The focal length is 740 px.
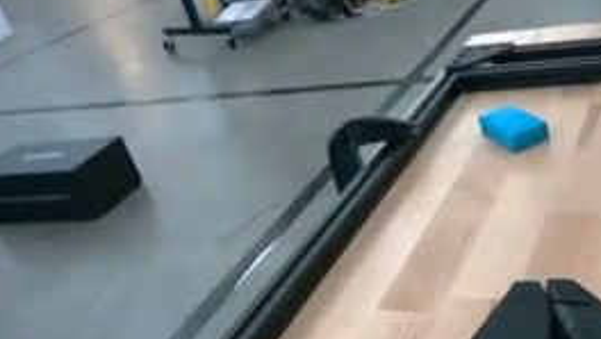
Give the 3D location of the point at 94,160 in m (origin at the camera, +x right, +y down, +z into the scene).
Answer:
(-0.704, -0.031, 2.863)

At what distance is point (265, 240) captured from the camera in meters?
2.298

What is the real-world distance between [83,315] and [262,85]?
1.611 m

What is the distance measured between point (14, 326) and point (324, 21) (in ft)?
8.159

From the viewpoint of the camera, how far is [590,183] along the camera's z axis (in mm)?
507

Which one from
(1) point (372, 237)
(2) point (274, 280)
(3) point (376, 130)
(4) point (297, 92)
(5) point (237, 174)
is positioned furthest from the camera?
(4) point (297, 92)

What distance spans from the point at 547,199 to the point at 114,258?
2.150 meters

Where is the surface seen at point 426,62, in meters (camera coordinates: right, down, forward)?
(0.561, -0.475, 3.249)

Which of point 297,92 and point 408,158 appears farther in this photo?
point 297,92

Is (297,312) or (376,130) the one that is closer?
(297,312)

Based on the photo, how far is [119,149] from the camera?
2.970 m

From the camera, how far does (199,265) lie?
2.289 metres

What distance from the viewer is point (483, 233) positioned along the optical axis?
0.495 meters

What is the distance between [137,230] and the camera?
2627 mm

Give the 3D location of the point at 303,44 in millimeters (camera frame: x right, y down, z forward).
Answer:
(35, -659, 4002)

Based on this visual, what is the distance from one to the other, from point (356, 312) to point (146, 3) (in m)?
5.432

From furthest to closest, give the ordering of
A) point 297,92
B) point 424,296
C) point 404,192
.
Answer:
point 297,92
point 404,192
point 424,296

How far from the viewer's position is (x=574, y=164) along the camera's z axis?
53.7 cm

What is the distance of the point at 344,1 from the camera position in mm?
4106

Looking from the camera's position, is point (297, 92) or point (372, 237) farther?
point (297, 92)

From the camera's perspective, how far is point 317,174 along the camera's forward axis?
2592 millimetres

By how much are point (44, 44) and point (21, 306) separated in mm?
3385

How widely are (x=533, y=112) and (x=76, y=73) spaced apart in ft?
14.242
